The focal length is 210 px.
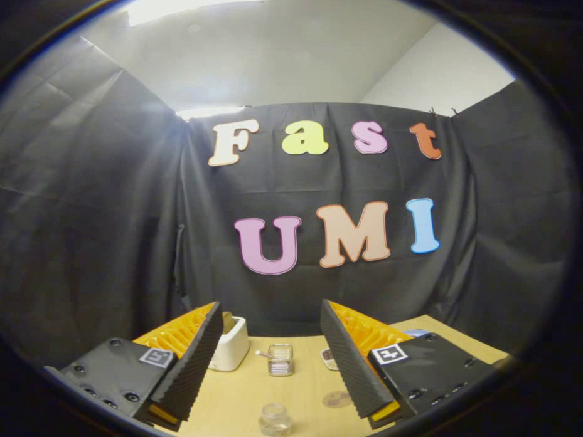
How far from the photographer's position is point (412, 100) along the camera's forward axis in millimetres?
1317

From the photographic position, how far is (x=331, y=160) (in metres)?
0.966

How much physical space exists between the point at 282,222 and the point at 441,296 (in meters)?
1.001

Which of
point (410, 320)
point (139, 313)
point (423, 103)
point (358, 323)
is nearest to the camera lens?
point (358, 323)

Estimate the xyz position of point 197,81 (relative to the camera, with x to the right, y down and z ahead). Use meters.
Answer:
(-0.930, -1.650, 1.500)

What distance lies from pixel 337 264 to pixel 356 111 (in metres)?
1.007

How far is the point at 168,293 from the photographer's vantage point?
719 millimetres

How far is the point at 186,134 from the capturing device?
98.8cm

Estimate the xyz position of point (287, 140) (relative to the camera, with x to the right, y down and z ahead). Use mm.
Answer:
(-17, -465, 994)

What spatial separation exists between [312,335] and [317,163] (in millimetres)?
949

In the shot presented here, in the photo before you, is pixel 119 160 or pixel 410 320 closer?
pixel 119 160

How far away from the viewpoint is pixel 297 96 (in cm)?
206.4

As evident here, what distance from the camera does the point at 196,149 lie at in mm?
961

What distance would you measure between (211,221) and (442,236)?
1190 millimetres

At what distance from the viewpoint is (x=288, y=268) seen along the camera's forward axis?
2.856 feet

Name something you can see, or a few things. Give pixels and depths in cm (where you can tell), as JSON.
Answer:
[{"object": "pale wooden table", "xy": [239, 398]}, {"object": "small clear glass jar", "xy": [274, 419]}, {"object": "white toaster-like box", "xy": [231, 345], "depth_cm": 44.1}, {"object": "round brownish disc", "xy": [336, 400]}, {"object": "small clear container", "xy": [281, 359]}]

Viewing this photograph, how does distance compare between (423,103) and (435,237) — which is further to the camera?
(423,103)

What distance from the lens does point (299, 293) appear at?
85.7cm
